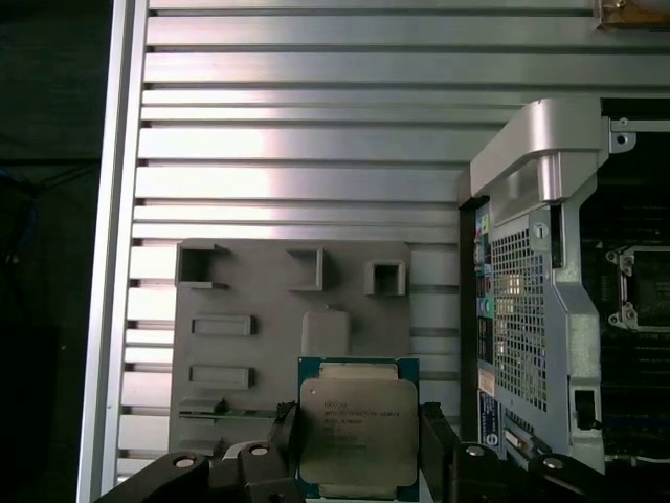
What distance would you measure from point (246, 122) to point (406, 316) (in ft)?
0.80

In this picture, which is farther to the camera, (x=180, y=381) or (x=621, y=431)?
(x=180, y=381)

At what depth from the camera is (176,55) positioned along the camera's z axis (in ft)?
1.38

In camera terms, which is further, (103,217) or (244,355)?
(103,217)

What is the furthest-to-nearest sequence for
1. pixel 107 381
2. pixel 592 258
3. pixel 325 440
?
pixel 107 381, pixel 592 258, pixel 325 440

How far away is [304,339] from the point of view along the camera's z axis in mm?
246

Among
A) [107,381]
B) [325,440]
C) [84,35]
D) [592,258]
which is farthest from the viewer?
[84,35]

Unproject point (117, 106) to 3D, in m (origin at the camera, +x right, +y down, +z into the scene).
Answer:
(-0.218, -0.151, 0.417)

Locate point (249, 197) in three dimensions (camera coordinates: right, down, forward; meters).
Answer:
(-0.081, -0.056, 0.404)

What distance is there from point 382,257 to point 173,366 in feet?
0.72

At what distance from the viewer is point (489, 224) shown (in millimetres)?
340

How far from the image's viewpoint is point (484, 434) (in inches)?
14.09

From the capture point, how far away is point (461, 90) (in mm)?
407

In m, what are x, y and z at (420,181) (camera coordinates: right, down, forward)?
(0.084, -0.071, 0.399)

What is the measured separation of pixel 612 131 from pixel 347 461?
221 millimetres

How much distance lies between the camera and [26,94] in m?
1.33

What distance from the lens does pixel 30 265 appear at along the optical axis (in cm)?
126.3

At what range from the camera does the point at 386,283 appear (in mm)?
374

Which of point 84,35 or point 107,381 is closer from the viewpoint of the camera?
point 107,381

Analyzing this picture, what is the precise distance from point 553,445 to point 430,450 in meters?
0.14

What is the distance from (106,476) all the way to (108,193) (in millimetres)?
269

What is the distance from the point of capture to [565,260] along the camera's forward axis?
0.23 meters

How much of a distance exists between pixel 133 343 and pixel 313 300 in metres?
0.18
